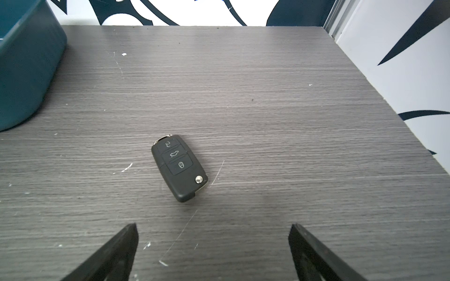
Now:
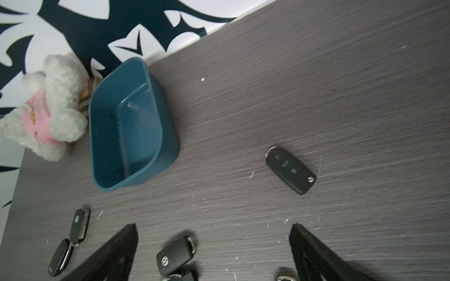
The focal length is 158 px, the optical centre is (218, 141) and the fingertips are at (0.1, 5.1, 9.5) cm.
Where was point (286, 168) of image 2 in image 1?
[173, 160]
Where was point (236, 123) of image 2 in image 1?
[139, 103]
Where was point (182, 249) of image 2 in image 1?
out of view
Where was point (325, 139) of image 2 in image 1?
[232, 142]
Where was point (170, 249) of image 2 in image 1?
out of view
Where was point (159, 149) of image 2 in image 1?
out of view
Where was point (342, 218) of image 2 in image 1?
[228, 247]
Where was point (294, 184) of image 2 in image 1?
[174, 183]
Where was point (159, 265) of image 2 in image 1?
out of view
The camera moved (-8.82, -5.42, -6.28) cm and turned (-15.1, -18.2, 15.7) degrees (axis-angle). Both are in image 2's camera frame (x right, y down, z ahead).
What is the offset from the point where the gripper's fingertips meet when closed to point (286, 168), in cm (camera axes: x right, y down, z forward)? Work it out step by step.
Match in image 1: (173, 160)
Lens distortion: small
Corrected for the turn = (173, 160) rotated by (15.1, 18.2, -15.7) degrees = (225, 123)
Shift in x = 225 − 286 = -61 px
Pixels from centre = 225 − 218 = 7 px
Depth = (focal length × move right − pixels from centre × move ahead) ÷ shift = (158 × (-8.82) − 7 × (-6.28)) ÷ (-61) = (-1393.56 − (-43.96)) ÷ (-61) = -1349.6 ÷ (-61) = 22.1 cm
Right of the camera ≈ 9.5 cm
Down from the camera ≈ 3.6 cm
From the fingertips = (right, down, depth) − fingertips = (9.5, 3.6, 22.1) − (0.1, 5.1, 9.5) = (9.4, -1.5, 12.6) cm
Between the fingers? no
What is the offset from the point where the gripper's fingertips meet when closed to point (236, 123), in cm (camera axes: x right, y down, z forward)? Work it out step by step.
Match in image 1: (139, 103)
Lens distortion: small
Corrected for the turn = (139, 103) rotated by (15.1, 18.2, -15.7) degrees = (178, 79)
Shift in x = 178 − 236 = -58 px
Pixels from centre = 178 − 218 = -40 px
Depth = (focal length × move right − pixels from centre × move ahead) ÷ shift = (158 × (-8.82) − (-40) × (-6.28)) ÷ (-58) = (-1393.56 − 251.2) ÷ (-58) = -1644.76 ÷ (-58) = 28.4 cm
Right of the camera = (x − centre x) × depth ÷ focal length = (236 − 218) × 28.4 ÷ 158 = 3.2 cm
Down from the camera = (y − centre y) × depth ÷ focal length = (123 − 141) × 28.4 ÷ 158 = -3.2 cm
From the fingertips = (right, down, depth) − fingertips = (3.2, -3.2, 28.4) − (0.1, 5.1, 9.5) = (3.1, -8.3, 18.9) cm
Between the fingers? no
